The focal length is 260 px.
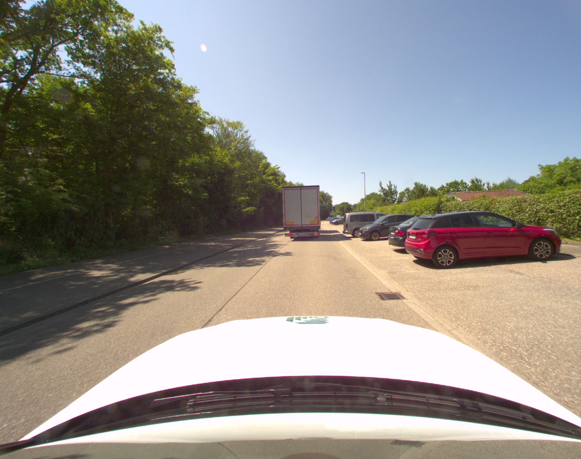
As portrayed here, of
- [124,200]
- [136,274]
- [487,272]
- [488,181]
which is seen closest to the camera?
[487,272]

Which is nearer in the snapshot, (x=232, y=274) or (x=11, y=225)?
(x=232, y=274)

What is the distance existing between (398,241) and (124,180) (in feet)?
46.4

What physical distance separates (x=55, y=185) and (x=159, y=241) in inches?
276

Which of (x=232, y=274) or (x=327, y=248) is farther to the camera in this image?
(x=327, y=248)

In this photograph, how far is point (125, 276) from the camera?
7.81m

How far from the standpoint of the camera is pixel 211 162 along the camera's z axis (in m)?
21.2

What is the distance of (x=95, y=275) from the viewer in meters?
8.05

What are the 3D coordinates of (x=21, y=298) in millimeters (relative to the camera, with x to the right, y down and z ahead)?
(-5554, 1402, 5783)

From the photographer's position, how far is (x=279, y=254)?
1120 cm

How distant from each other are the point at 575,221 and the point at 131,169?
19689mm

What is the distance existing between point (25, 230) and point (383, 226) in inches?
670

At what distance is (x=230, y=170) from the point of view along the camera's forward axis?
26.1 meters

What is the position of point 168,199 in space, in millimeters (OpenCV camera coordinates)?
(-9327, -2304, 20551)

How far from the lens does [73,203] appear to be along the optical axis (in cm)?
1175

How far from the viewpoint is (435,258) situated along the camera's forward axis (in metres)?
6.97

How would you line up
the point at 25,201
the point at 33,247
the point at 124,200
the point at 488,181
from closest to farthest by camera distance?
the point at 25,201
the point at 33,247
the point at 124,200
the point at 488,181

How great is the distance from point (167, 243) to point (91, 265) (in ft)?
24.3

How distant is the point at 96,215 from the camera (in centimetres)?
1319

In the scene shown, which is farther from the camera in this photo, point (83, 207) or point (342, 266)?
point (83, 207)

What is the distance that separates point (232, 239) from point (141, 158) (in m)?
8.96

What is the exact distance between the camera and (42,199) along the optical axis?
10.0 metres

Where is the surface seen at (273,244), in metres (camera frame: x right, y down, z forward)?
(-0.98, 0.87, 16.20)
